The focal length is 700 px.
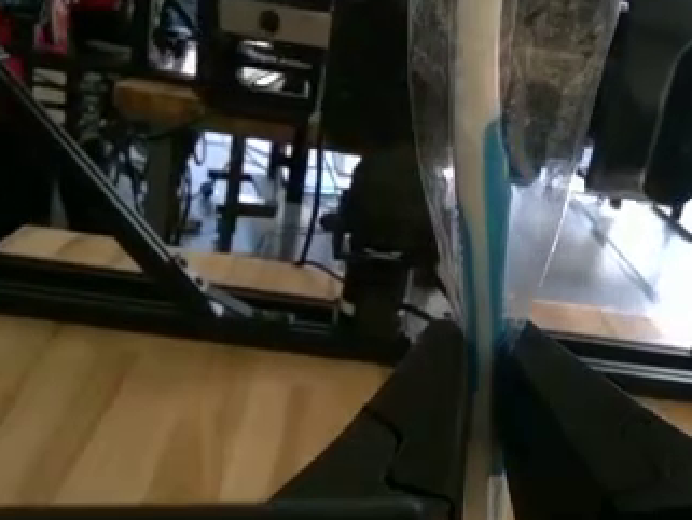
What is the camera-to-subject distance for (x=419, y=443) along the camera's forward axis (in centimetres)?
6.7

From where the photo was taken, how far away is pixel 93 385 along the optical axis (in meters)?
0.506

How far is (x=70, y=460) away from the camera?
435 millimetres

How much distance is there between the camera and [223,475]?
0.438 meters

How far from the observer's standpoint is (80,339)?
560mm

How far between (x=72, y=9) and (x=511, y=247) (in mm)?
1837

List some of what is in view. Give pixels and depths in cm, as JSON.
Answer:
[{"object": "wrapped toothbrush", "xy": [481, 180], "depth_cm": 9.0}]

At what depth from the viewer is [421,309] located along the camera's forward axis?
0.586 m

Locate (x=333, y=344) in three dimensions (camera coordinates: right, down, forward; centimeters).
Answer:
(-0.9, 6.8, 58.0)

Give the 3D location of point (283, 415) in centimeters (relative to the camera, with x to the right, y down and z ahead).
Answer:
(-4.2, 10.8, 50.4)

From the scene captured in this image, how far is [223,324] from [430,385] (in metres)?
0.509

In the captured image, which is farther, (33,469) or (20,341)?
(20,341)

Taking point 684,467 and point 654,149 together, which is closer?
point 684,467

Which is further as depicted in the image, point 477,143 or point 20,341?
point 20,341

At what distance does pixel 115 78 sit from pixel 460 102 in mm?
1607

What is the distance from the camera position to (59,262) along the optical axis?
63.3cm

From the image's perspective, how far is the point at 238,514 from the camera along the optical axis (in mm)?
36
